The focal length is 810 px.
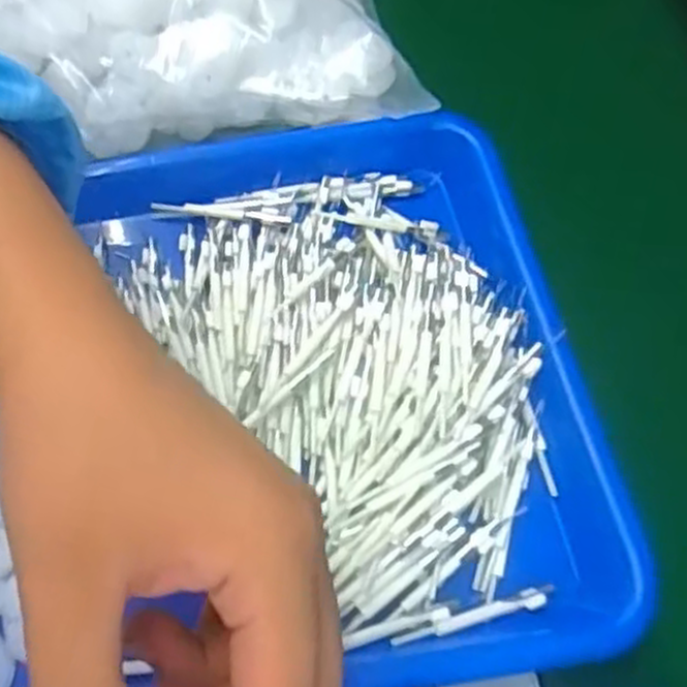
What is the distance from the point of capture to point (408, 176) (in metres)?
0.422

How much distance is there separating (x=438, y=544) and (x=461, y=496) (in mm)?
21

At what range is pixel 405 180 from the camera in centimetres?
42.1

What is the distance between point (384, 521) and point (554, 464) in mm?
86

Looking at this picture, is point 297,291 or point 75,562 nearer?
point 75,562

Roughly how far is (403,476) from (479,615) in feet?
0.201

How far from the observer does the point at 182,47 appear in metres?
0.392

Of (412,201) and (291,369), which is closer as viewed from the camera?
(291,369)

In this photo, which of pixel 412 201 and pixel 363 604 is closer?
pixel 363 604

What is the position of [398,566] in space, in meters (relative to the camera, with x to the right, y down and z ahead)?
(0.019, 0.087, 0.343)

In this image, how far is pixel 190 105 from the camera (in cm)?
40.1

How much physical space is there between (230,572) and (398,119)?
0.272m

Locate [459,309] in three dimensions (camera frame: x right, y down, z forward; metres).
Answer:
(0.048, -0.016, 0.372)

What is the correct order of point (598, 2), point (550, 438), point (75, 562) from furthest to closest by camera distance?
point (598, 2) → point (550, 438) → point (75, 562)

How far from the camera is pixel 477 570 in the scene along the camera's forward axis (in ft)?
1.174

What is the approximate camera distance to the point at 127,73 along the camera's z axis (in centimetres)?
40.6

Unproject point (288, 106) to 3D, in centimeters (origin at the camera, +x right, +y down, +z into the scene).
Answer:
(-2.8, -12.1, 40.9)

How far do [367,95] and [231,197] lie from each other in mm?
95

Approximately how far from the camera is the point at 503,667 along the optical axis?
33.0cm

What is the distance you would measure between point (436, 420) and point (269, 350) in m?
0.076

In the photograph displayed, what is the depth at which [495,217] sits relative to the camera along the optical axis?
41.7 cm

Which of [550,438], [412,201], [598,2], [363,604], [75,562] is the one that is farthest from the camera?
[598,2]

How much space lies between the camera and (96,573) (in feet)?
0.623
